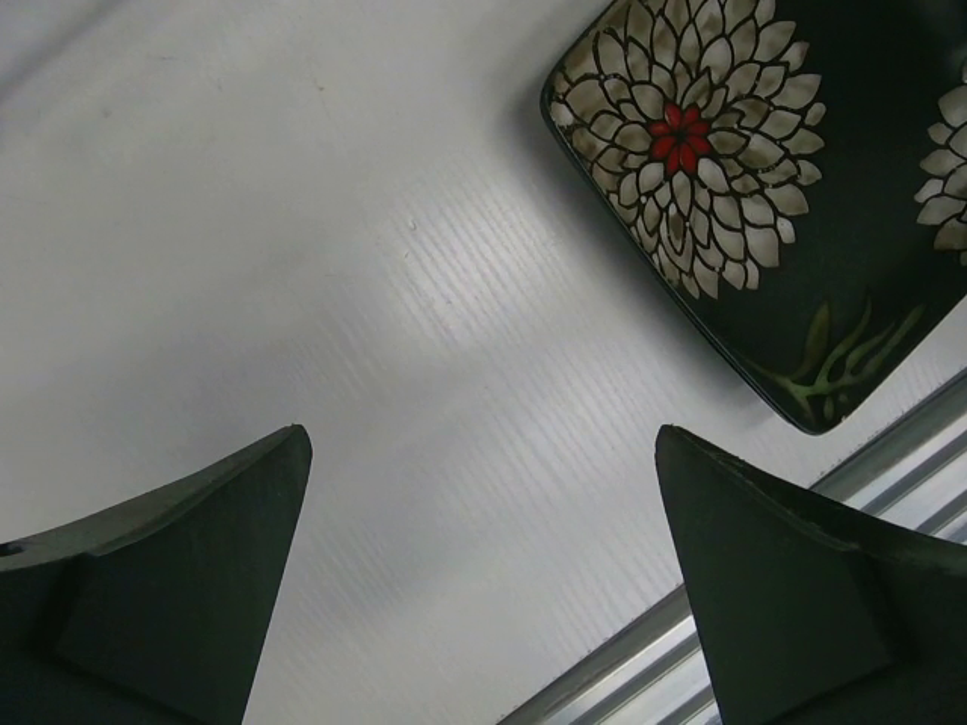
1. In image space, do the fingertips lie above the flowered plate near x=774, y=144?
No.
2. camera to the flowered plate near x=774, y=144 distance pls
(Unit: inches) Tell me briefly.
Depth: 10.0 inches.
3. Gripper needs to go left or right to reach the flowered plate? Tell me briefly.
I'm going with right.
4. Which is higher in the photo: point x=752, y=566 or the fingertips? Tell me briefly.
The fingertips are higher in the photo.
